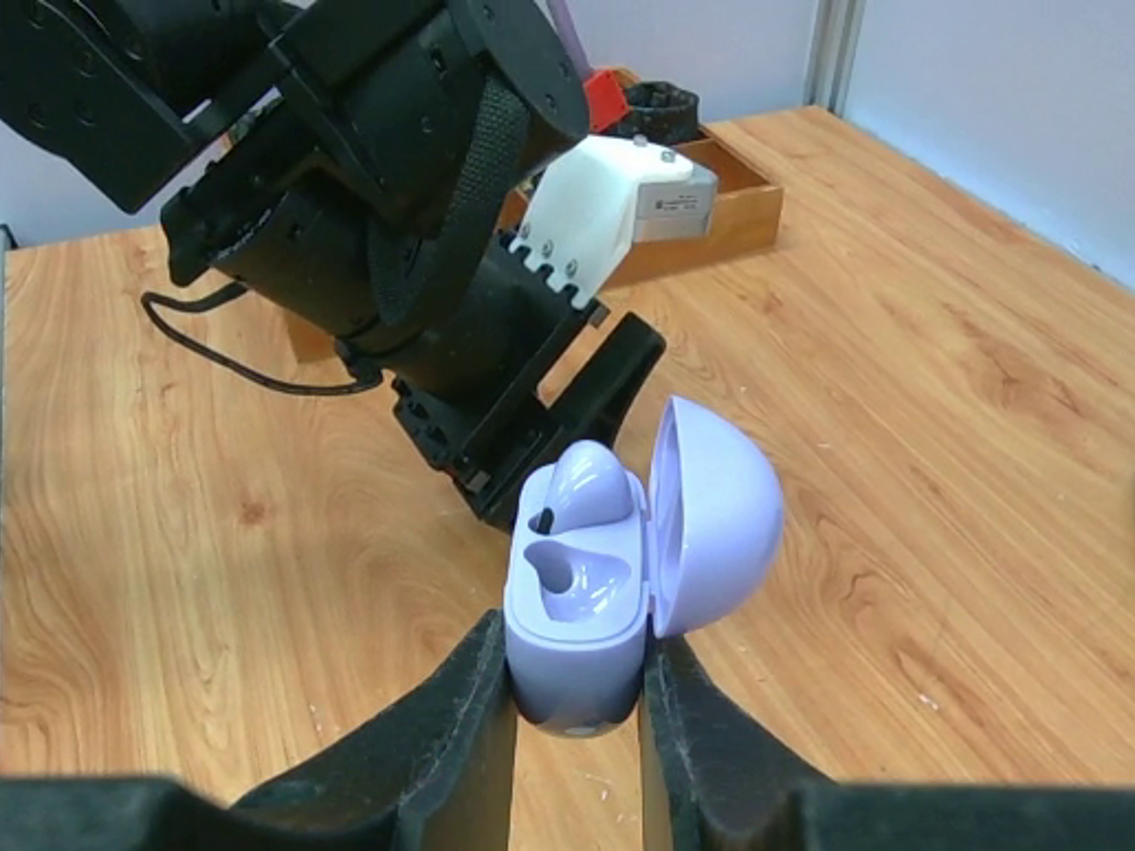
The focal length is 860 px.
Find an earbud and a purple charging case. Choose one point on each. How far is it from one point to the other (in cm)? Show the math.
Earbud: at (588, 495), depth ~ 13.3 cm
Purple charging case: at (665, 570), depth ~ 11.6 cm
Difference across the image ~ 1.5 cm
Depth difference = 13.3 - 11.6 = 1.7 cm
Total distance = sqrt(difference across the image**2 + depth difference**2) = sqrt(1.5**2 + 1.7**2) = 2.3 cm
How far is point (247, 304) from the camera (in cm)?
56.3
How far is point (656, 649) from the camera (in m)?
0.124
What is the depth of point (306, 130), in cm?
24.4
